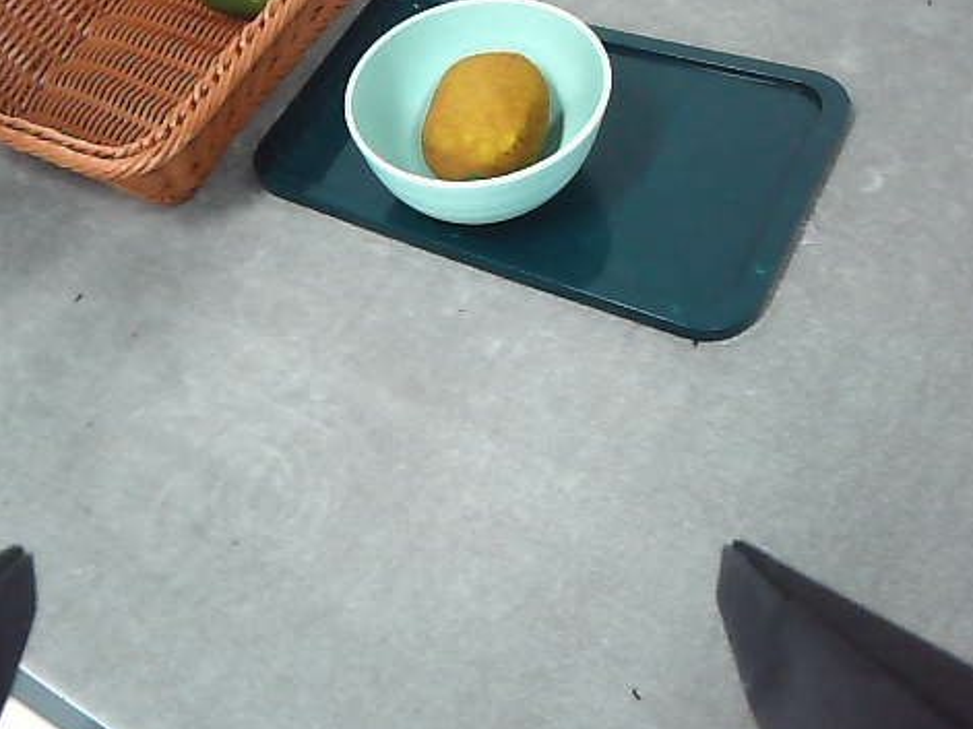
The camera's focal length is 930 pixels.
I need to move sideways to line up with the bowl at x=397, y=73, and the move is 1.0 centimeters right.
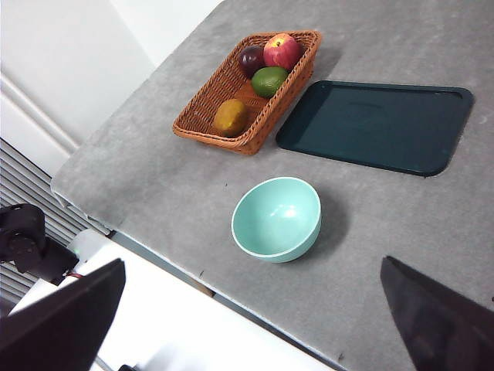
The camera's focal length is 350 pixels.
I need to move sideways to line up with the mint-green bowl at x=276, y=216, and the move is 3.4 centimeters right.
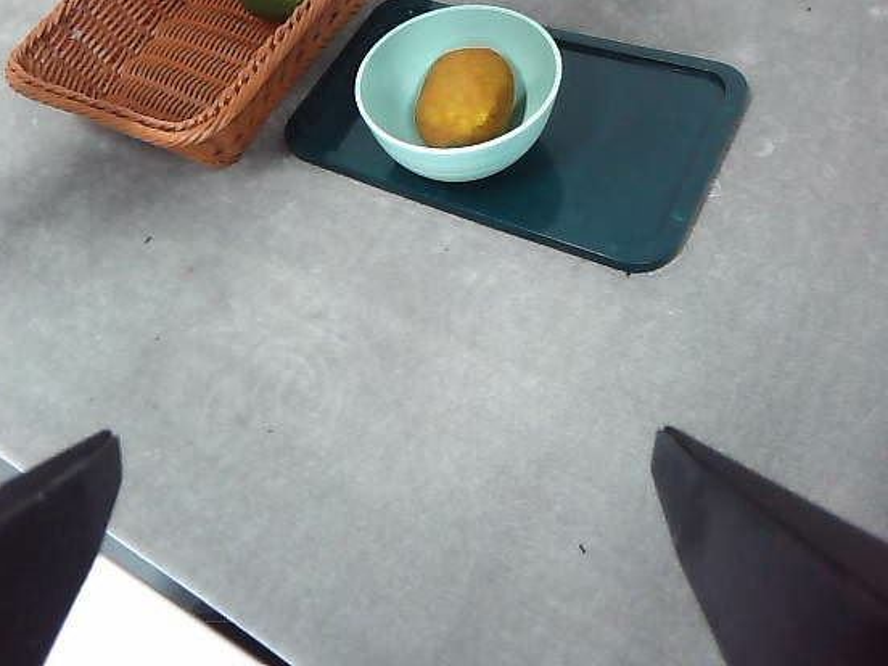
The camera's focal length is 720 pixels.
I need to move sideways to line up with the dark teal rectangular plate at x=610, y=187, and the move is 13.2 centimeters right.
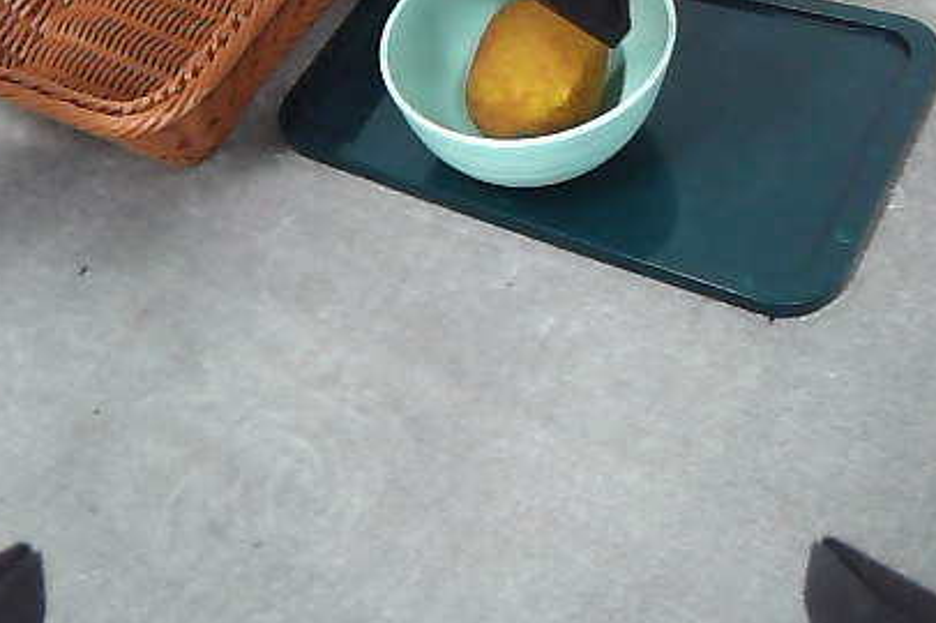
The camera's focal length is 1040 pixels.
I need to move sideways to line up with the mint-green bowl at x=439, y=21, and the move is 0.6 centimeters right.
